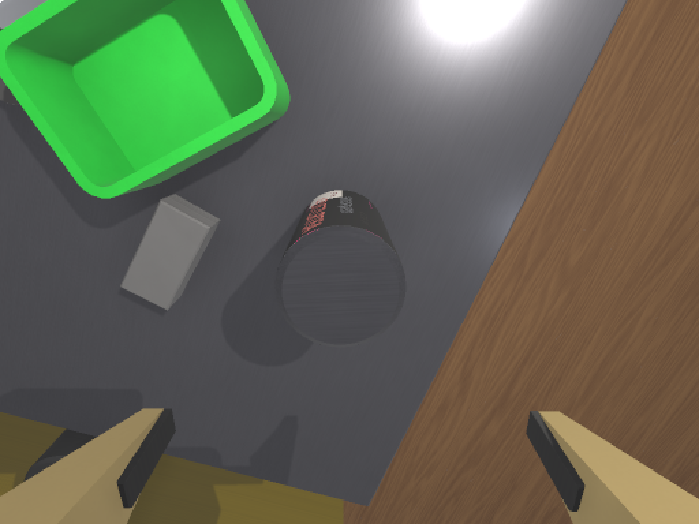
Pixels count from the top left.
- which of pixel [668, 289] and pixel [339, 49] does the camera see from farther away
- Pixel [668, 289]
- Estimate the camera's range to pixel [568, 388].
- 1242 millimeters
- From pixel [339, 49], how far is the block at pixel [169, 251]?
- 185 millimeters
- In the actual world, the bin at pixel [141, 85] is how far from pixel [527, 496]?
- 1670 millimeters
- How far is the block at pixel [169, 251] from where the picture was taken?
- 281 millimeters
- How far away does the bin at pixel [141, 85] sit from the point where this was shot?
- 268 millimeters
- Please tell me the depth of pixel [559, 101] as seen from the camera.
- 279 millimeters
